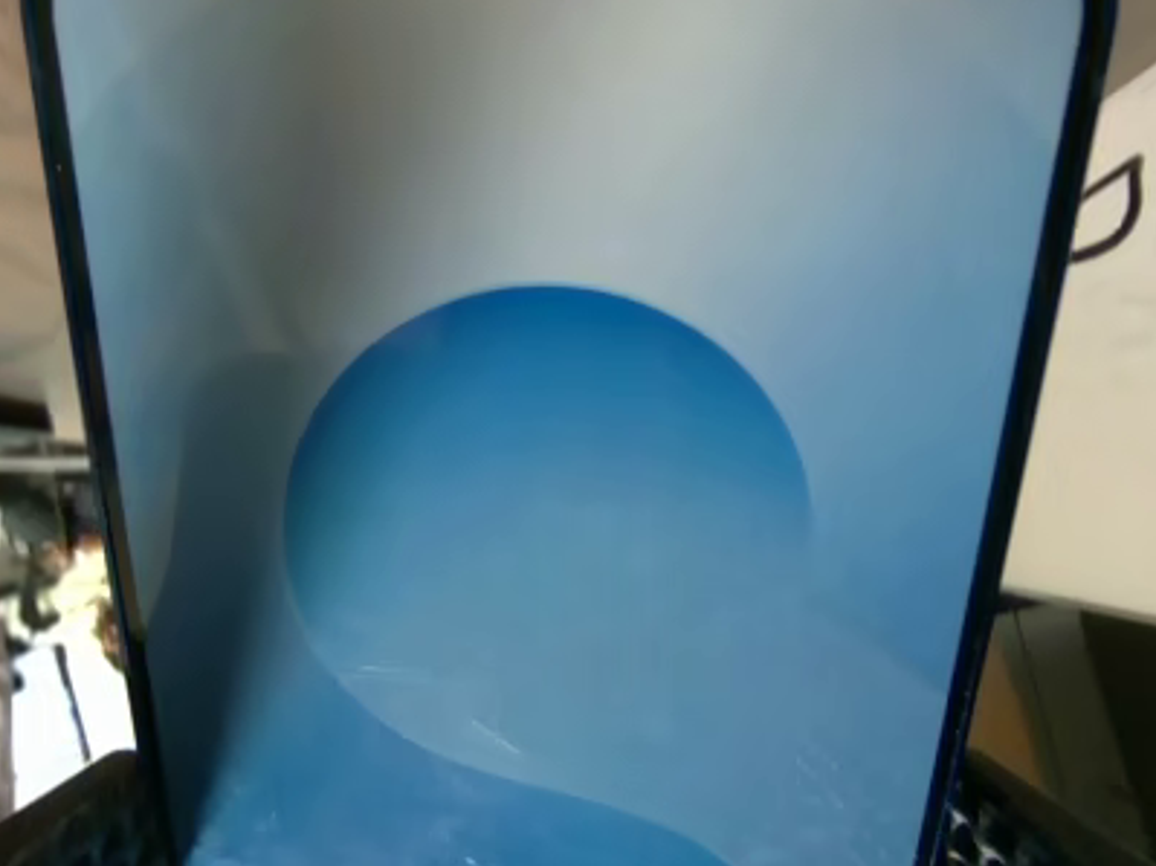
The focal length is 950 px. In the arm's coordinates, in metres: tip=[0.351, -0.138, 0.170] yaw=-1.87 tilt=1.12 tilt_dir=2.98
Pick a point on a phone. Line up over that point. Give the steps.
Phone: at (560, 236)
Where the gripper would land: (516, 806)
Error right in the image ≈ 0.017 m
Error up in the image ≈ 0.028 m
Image right, in the arm's axes = (cos(yaw), sin(yaw)) = (cos(-1.87), sin(-1.87)) = (-0.295, -0.956)
Image up, in the arm's axes = (-sin(yaw), cos(yaw)) = (0.956, -0.295)
Move = error right × image right + error up × image up = 0.017 × (-0.295, -0.956) + 0.028 × (0.956, -0.295) = (0.022, -0.025) m
Goal = tip + move = (0.351, -0.138) + (0.022, -0.025) = (0.373, -0.163) m
Length of the move = √(0.022² + (-0.025)²) = 0.033 m
Lined up already (within 0.02 m)? 0.033 ≥ 0.02, so no
